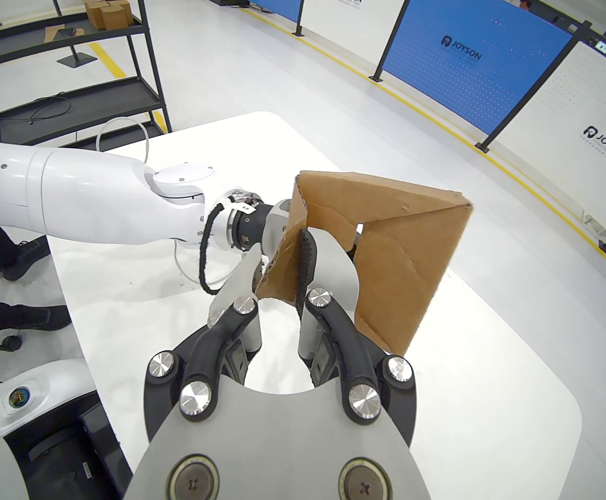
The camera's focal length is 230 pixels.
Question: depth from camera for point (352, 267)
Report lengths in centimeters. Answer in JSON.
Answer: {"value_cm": 10.0}

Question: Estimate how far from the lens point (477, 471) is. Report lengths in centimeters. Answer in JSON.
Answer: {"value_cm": 27.2}

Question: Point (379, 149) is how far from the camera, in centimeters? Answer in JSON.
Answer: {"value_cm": 182.9}

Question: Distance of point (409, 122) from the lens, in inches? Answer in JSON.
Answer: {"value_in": 84.7}

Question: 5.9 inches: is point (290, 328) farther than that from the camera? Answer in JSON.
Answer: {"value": true}

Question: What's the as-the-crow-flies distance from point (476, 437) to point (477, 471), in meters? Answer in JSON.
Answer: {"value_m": 0.042}

